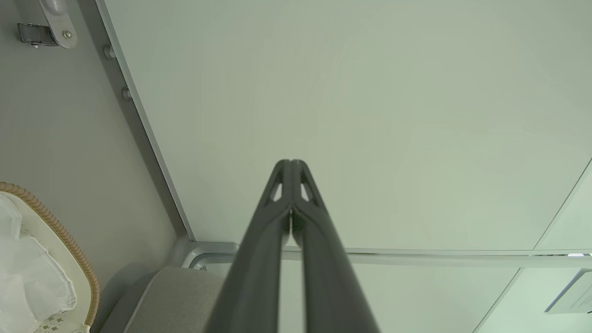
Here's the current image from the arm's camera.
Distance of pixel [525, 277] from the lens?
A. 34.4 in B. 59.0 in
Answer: A
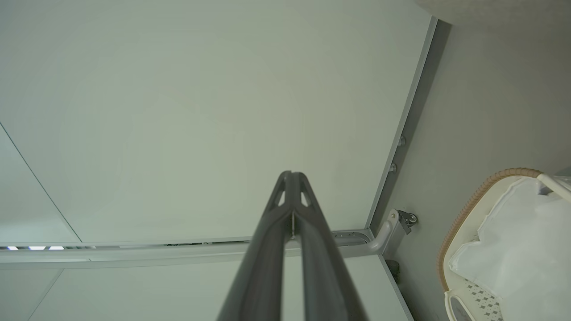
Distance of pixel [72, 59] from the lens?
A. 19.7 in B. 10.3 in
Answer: A
